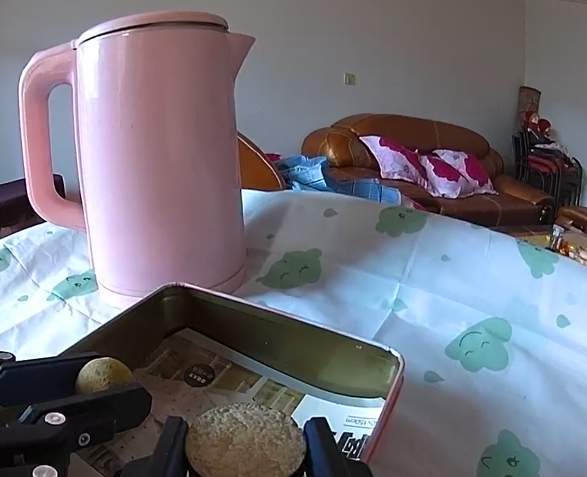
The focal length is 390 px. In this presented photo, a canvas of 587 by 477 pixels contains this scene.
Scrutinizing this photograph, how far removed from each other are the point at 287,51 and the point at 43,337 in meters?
2.62

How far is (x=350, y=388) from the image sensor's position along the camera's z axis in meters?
0.20

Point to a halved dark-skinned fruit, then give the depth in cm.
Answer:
(245, 471), 8.7 cm

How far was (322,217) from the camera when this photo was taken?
373 millimetres

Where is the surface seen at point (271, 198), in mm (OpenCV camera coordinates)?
(-22, -43, 409)

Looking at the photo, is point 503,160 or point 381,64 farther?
point 503,160

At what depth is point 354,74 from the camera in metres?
2.75

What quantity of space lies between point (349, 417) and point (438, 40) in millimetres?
3653

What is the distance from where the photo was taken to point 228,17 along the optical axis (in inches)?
86.50

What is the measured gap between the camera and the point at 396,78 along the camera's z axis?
9.578 feet

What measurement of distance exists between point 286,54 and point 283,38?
0.12 metres

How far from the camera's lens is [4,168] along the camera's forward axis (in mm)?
1786

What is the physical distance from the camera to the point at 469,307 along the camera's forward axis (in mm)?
289

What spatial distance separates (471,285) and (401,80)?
3074 mm

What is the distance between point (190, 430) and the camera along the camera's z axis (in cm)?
10.2

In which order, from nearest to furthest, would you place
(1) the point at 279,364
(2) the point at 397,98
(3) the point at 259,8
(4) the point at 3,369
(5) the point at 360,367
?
(4) the point at 3,369
(5) the point at 360,367
(1) the point at 279,364
(3) the point at 259,8
(2) the point at 397,98

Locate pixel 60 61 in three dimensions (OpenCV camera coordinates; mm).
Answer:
(-174, -154, 246)

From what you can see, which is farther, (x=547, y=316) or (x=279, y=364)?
(x=547, y=316)
